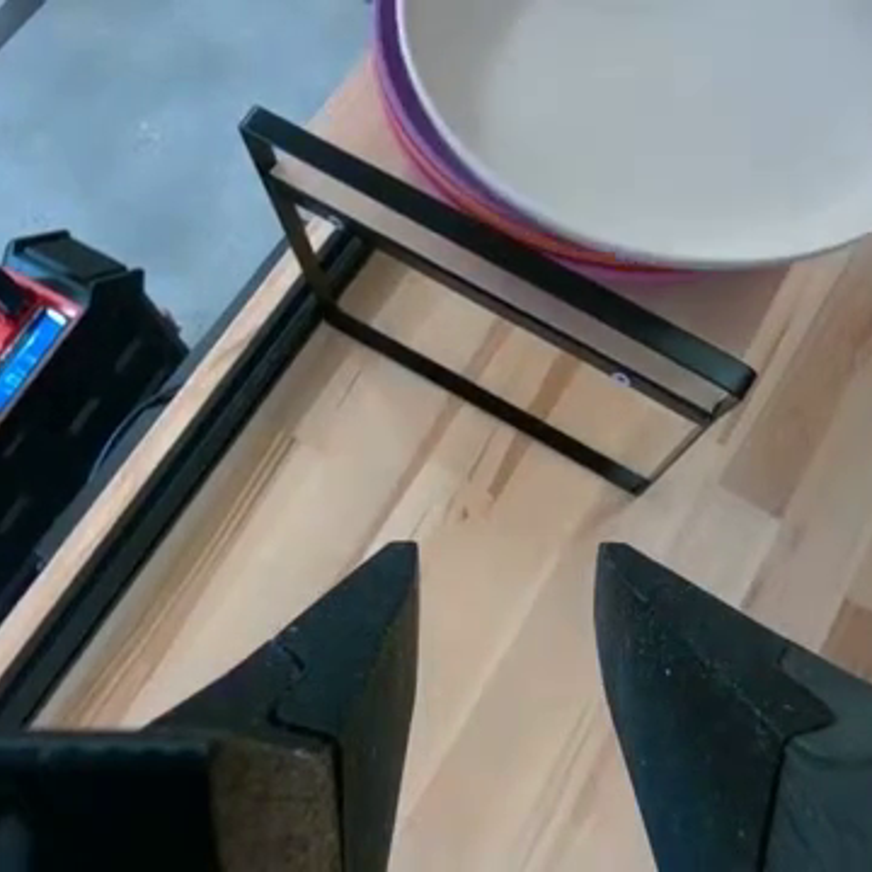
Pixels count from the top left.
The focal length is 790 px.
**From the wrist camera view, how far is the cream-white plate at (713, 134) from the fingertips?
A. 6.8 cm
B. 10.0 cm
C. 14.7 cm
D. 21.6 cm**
D.

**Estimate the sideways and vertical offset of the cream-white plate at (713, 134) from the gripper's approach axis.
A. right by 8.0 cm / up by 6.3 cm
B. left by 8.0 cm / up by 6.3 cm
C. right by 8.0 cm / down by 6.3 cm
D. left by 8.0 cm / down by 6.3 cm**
A.

